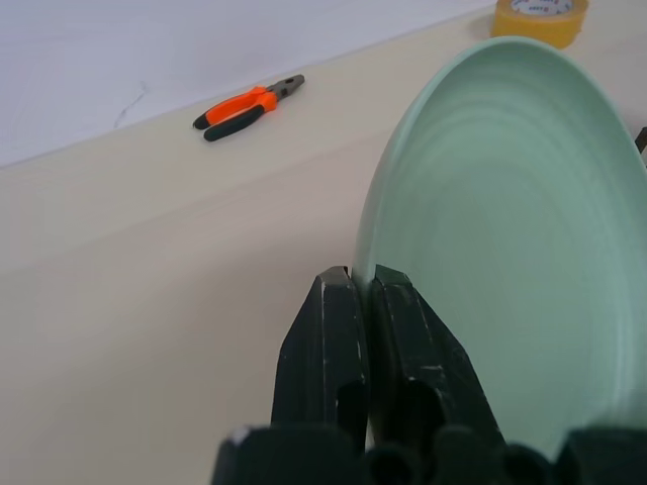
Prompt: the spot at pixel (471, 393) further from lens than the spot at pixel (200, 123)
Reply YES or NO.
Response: NO

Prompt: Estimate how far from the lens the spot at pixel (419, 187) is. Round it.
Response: About 5 in

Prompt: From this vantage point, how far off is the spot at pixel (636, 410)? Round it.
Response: About 6 in

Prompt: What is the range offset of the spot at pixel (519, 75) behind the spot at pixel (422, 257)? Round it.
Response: About 1 in

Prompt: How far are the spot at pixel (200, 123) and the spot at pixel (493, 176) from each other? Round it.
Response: About 15 in

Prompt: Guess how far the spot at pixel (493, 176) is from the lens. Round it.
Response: About 6 in

